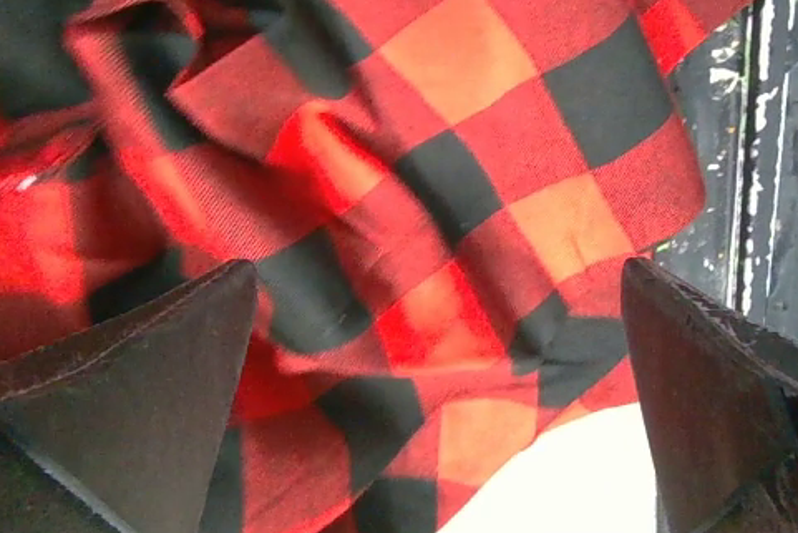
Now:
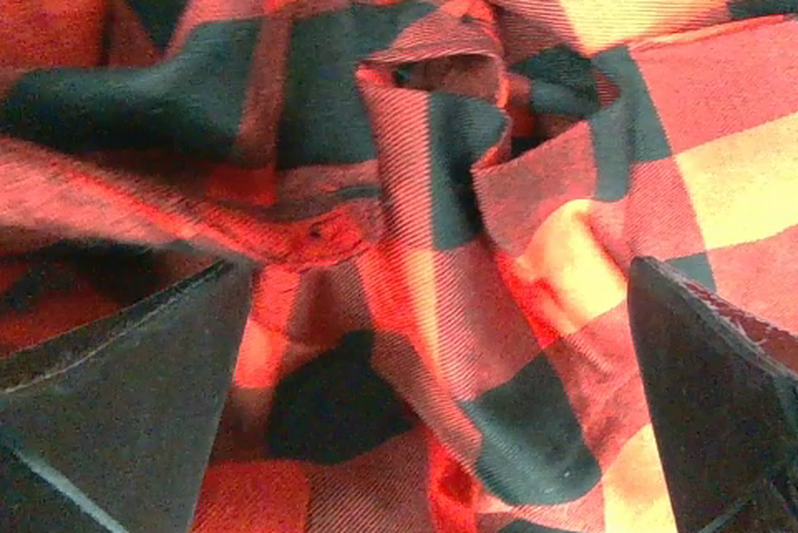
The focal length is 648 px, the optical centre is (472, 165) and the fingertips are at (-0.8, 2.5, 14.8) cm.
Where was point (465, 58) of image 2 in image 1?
[152, 4]
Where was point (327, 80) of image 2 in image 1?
[20, 44]
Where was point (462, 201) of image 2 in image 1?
[179, 116]
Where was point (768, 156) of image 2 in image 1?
[455, 34]
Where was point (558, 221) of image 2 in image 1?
[300, 122]
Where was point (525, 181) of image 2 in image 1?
[220, 91]
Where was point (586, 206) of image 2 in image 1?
[321, 106]
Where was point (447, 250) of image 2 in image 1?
[178, 157]
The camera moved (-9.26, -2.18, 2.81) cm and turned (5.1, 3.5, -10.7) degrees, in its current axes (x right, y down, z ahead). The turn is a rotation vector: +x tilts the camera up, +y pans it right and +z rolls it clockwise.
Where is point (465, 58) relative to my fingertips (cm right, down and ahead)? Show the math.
Match in image 1: (152, 4)
Lens distortion: small
Without the rotation = (152, 4) rotated by (-5.1, -3.5, 10.7) degrees = (140, -1)
Parallax in x = 140 - 465 = -325 px
Pixels from centre = 140 - 472 = -332 px
Depth = (focal length × move right - pixels from centre × move ahead) / parallax = (648 × (-9.26) - (-332) × 2.81) / (-325) = (-6000.48 - (-932.92)) / (-325) = -5067.56 / (-325) = 15.6 cm
Right of the camera = (x - centre x) × depth / focal length = (465 - 472) × 15.6 / 648 = -0.2 cm
Down from the camera = (y - centre y) × depth / focal length = (58 - 165) × 15.6 / 648 = -2.6 cm
Offset = (right, down, depth) - fingertips = (-0.2, -2.6, 15.6) - (-0.8, 2.5, 14.8) = (0.6, -5.1, 0.8) cm
Between the fingers? no
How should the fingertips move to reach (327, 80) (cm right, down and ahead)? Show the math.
Match in image 1: (20, 44)
Lens distortion: small
Without the rotation = (20, 44) rotated by (-5.1, -3.5, 10.7) degrees = (-6, 11)
Parallax in x = -6 - 327 = -333 px
Pixels from centre = -6 - 472 = -478 px
Depth = (focal length × move right - pixels from centre × move ahead) / parallax = (648 × (-9.26) - (-478) × 2.81) / (-333) = (-6000.48 - (-1343.18)) / (-333) = -4657.3 / (-333) = 14.0 cm
Right of the camera = (x - centre x) × depth / focal length = (327 - 472) × 14.0 / 648 = -3.1 cm
Down from the camera = (y - centre y) × depth / focal length = (80 - 165) × 14.0 / 648 = -1.8 cm
Offset = (right, down, depth) - fingertips = (-3.1, -1.8, 14.0) - (-0.8, 2.5, 14.8) = (-2.3, -4.3, -0.8) cm
Between the fingers? no
